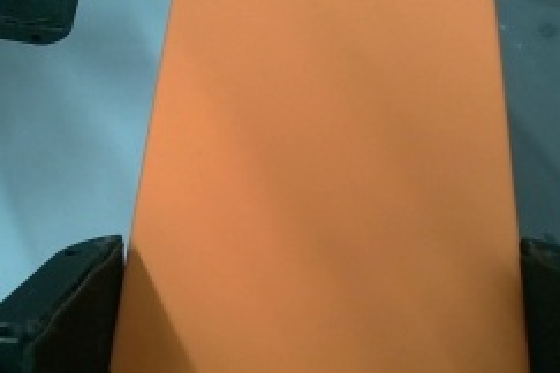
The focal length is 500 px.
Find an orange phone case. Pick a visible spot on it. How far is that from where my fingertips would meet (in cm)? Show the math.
Where the fingertips would meet: pixel (306, 254), depth ≈ 11.2 cm
Orange phone case: pixel (319, 335), depth ≈ 7.8 cm
Forward = object depth − fingertip depth = 7.8 − 11.2 = -3.4 cm
Right of the fingertips ≈ -0.1 cm
Down from the fingertips ≈ 1.1 cm
Straight-line distance = √(forward² + right² + down²) = √((-3.4)² + (-0.1)² + 1.1²) = 3.6 cm
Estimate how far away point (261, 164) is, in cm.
8.7
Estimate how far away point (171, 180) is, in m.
0.09
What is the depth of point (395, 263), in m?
0.08
